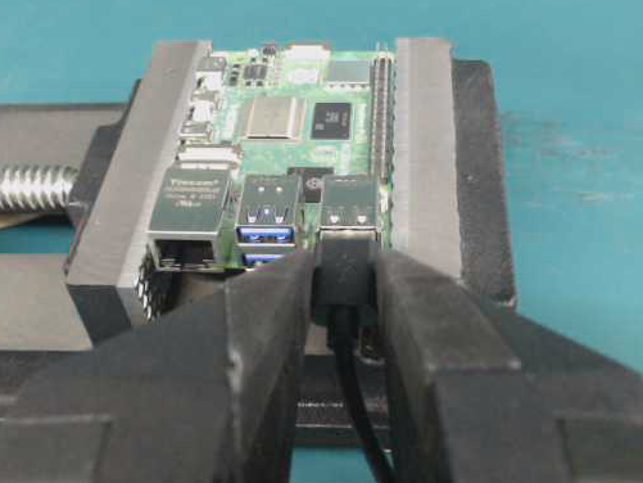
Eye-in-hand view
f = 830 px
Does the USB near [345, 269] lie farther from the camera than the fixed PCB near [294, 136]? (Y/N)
N

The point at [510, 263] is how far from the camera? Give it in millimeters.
196 millimeters

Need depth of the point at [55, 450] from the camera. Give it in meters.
0.072 meters

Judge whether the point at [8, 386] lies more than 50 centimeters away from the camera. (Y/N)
N

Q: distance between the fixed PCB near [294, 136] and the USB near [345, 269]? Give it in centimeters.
6.9 centimeters

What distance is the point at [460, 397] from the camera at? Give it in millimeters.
82 millimeters

